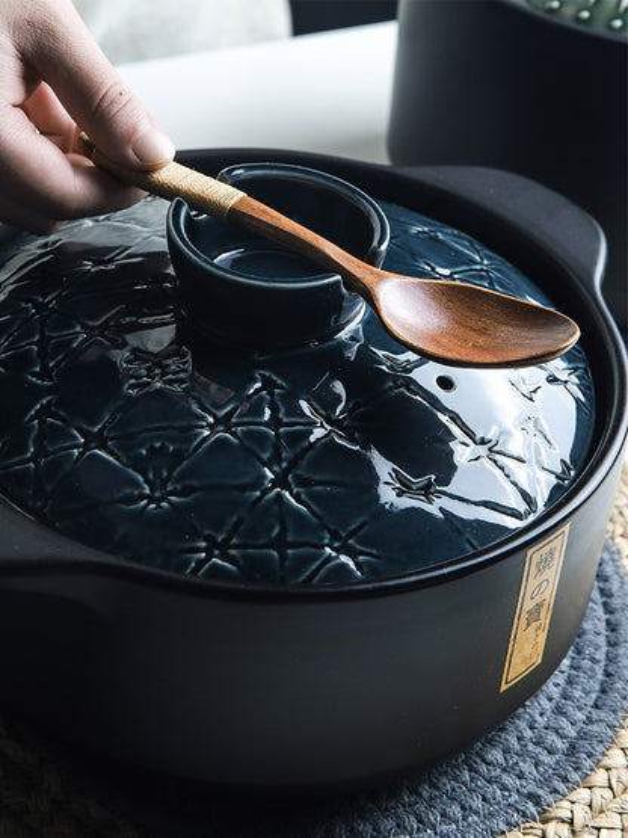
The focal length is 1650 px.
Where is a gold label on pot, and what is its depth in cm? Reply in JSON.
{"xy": [535, 607], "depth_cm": 51.0}
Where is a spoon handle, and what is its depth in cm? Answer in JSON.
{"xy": [240, 213], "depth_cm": 53.5}
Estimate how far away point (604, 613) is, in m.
0.619
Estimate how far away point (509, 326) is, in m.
0.535
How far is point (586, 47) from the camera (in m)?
0.678
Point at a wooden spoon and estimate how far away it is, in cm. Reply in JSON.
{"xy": [390, 295], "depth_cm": 52.7}
